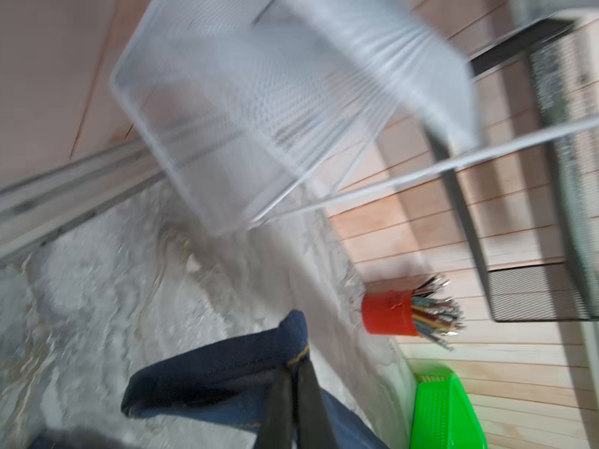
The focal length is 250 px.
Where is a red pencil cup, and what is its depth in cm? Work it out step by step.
Position in the image: (387, 311)
Opposite edges: (362, 312), (411, 312)
Apparent size = 411 - 362 = 49 px
Actual size ~ 10.8 cm
Depth = focal length * actual size / apparent size = 250 * 10.8 / 49 = 55.1 cm
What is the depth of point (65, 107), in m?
0.204
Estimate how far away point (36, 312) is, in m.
0.217
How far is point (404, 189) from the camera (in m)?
0.497
